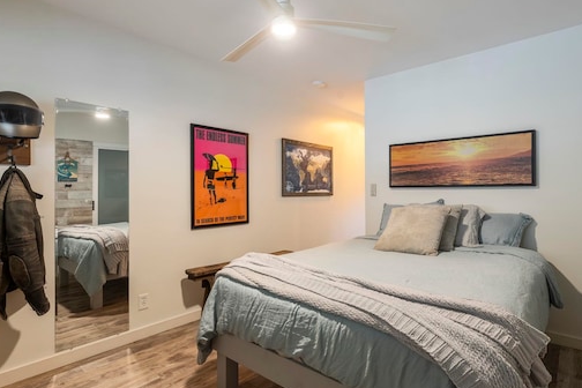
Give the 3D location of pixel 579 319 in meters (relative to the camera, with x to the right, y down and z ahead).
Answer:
(2.17, 0.94, 2.29)

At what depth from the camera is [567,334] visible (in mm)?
2334

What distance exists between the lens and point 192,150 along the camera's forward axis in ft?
10.2

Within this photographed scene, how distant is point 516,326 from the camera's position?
1065mm

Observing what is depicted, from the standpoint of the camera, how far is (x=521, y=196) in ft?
8.41

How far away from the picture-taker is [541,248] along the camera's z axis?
2.46m

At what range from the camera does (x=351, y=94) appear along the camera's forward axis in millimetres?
4109

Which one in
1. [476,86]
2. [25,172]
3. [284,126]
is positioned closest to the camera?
[25,172]

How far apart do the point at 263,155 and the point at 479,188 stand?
2210 mm

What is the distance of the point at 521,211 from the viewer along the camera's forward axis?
257 cm

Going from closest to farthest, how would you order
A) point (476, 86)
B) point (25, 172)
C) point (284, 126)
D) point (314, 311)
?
1. point (314, 311)
2. point (25, 172)
3. point (476, 86)
4. point (284, 126)

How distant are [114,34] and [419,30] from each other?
235 cm

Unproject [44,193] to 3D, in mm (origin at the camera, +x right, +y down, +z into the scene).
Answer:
(-1644, -2, 2372)

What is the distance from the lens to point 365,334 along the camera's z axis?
1.18 meters

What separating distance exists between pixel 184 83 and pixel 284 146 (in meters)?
1.30

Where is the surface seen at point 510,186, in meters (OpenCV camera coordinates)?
(1.84, -0.06, 2.61)

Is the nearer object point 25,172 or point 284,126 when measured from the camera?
point 25,172

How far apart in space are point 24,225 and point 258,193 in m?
2.00

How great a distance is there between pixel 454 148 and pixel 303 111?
1.98 m

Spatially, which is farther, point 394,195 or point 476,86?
point 394,195

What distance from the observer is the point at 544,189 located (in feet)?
8.05

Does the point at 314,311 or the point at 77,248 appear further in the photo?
the point at 77,248

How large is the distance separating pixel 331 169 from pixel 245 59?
2039 mm
